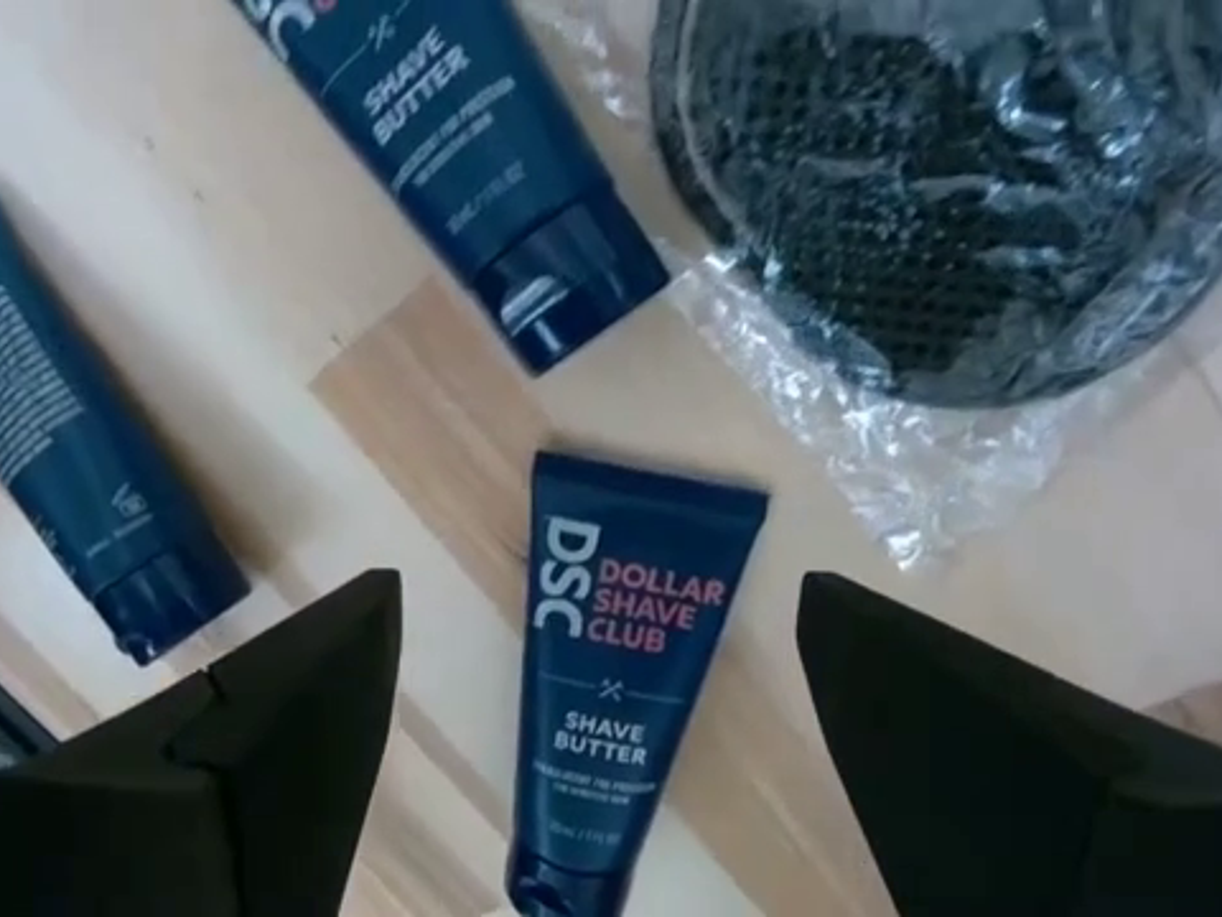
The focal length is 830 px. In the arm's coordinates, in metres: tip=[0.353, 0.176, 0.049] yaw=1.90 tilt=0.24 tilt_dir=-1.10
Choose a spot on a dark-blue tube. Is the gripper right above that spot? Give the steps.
Dark-blue tube: pixel (609, 676)
Going straight down, the gripper lands at: (645, 457)
Offset right in the picture ~ -0.003 m
Offset up in the picture ~ -0.042 m
Picture right, in the arm's axes = (cos(yaw), sin(yaw)) = (cos(1.90), sin(1.90)) = (-0.323, 0.946)
Picture up, in the arm's axes = (-sin(yaw), cos(yaw)) = (-0.946, -0.323)
Move = offset right * picture right + offset up * picture up = -0.003 * (-0.323, 0.946) + (-0.042) * (-0.946, -0.323) = (0.041, 0.011) m
Goal = tip + move = (0.353, 0.176) + (0.041, 0.011) = (0.394, 0.187) m
Length of the move = sqrt(0.041**2 + 0.011**2) = 0.042 m
Lined up (within 0.02 m)? 0.042 >= 0.02, so no
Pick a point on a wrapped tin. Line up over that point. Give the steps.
Wrapped tin: pixel (981, 179)
Going straight down, the gripper lands at: (645, 457)
Offset right in the picture ~ 0.046 m
Offset up in the picture ~ 0.051 m
Picture right, in the arm's axes = (cos(yaw), sin(yaw)) = (cos(1.90), sin(1.90)) = (-0.323, 0.946)
Picture up, in the arm's axes = (-sin(yaw), cos(yaw)) = (-0.946, -0.323)
Move = offset right * picture right + offset up * picture up = 0.046 * (-0.323, 0.946) + 0.051 * (-0.946, -0.323) = (-0.063, 0.027) m
Goal = tip + move = (0.353, 0.176) + (-0.063, 0.027) = (0.290, 0.203) m
Length of the move = sqrt((-0.063)**2 + 0.027**2) = 0.069 m
Lined up before the move (within 0.02 m)? 0.069 >= 0.02, so no
